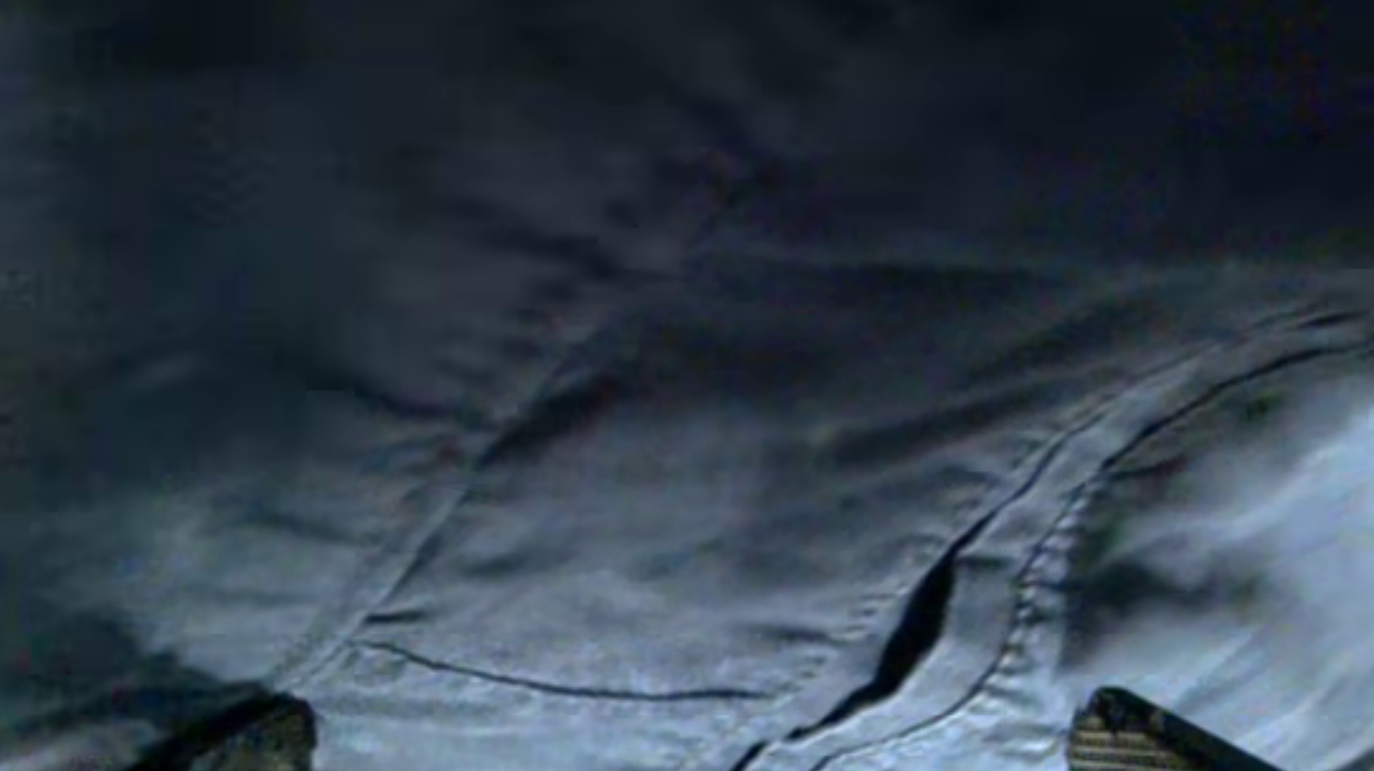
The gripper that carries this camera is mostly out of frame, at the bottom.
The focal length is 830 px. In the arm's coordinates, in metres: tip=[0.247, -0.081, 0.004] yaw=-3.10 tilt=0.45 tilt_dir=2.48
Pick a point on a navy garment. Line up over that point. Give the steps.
Navy garment: at (683, 386)
Spot straight below the gripper: (630, 611)
Offset right in the image ~ 0.008 m
Offset up in the image ~ 0.034 m
Image right, in the arm's axes = (cos(yaw), sin(yaw)) = (cos(-3.10), sin(-3.10)) = (-0.999, -0.042)
Image up, in the arm's axes = (-sin(yaw), cos(yaw)) = (0.042, -0.999)
Move = offset right * image right + offset up * image up = 0.008 * (-0.999, -0.042) + 0.034 * (0.042, -0.999) = (-0.007, -0.034) m
Target = tip + move = (0.247, -0.081) + (-0.007, -0.034) = (0.240, -0.115) m
Distance to move = sqrt((-0.007)**2 + (-0.034)**2) = 0.035 m
Lined up before moving (within 0.02 m)? 0.035 >= 0.02, so no
